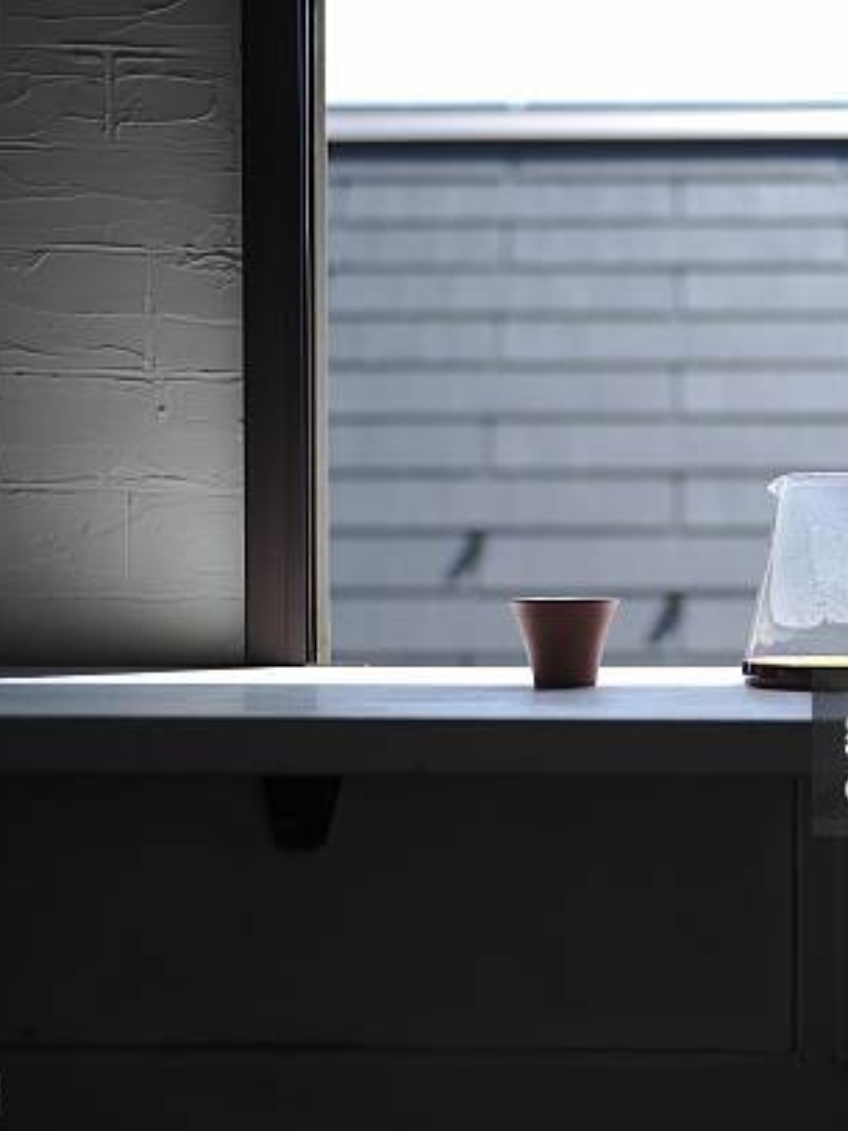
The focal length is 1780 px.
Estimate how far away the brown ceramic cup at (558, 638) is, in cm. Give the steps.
Endpoints: (512, 605), (616, 605)
Real size: about 7.8 cm
Size in the image = 616 - 512 = 104 px
Depth = focal length * real size / size in the image = 1780 * 7.8 / 104 = 133.5 cm
